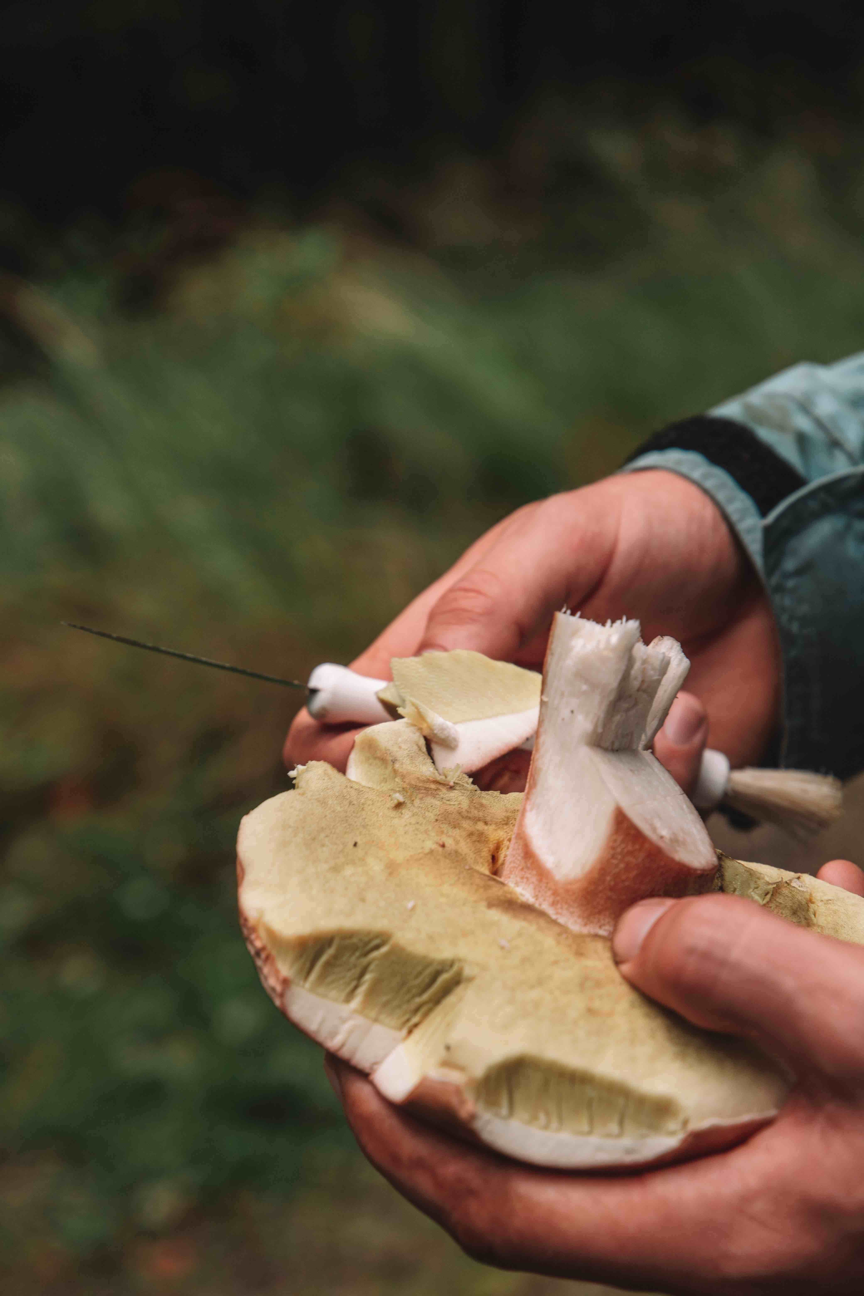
I need the width of the sliced mushroom piece.
A) 0.029 meters
B) 0.043 meters
Answer:
A)
Give an estimate of the distance between the sliced mushroom piece near (x=464, y=705) and the white knife handle near (x=368, y=709).
A) 0.025 meters
B) 0.040 meters
Answer:
B)
Compute the depth of the mushroom stem in camera coordinates.
A) 0.233 meters
B) 0.127 meters
Answer:
A)
longest dimension the thin knife blade
A) 0.068 meters
B) 0.041 meters
C) 0.183 meters
D) 0.112 meters
Answer:
A)
Measure longest side of the white knife handle near (x=368, y=709).
A) 0.114 meters
B) 0.063 meters
Answer:
A)
Actual length of the mushroom stem, please.
A) 0.035 meters
B) 0.062 meters
Answer:
B)
